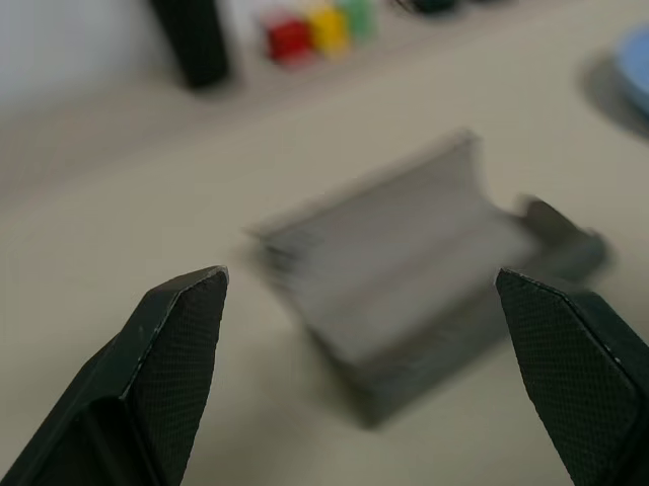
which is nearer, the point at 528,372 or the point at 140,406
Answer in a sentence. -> The point at 140,406 is the nearer one.
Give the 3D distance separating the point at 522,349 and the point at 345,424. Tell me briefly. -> 113 millimeters
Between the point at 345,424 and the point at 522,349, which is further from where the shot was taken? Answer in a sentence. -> The point at 345,424 is further away.
